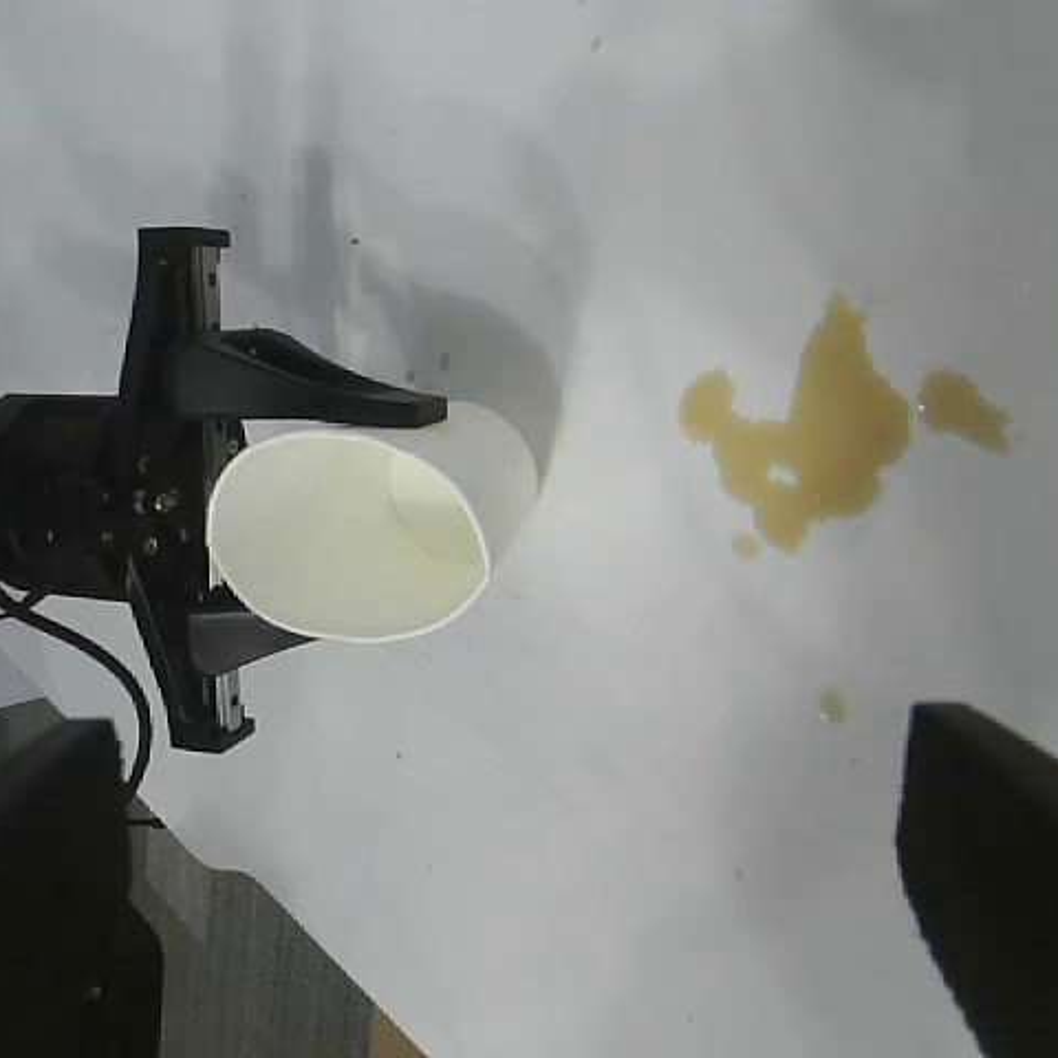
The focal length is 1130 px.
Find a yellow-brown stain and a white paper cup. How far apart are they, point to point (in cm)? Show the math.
Yellow-brown stain: pixel (953, 406), depth: about 26.7 cm
White paper cup: pixel (349, 534), depth: about 34.3 cm
Gap across the image: about 15.5 cm
Depth gap = 34.3 - 26.7 = 7.6 cm
Straight-line distance = sqrt(gap across the image^2 + depth gap^2) = sqrt(15.5^2 + 7.6^2) = 17.3 cm
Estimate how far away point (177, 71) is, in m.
0.501
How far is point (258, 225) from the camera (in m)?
0.469
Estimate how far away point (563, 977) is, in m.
0.388
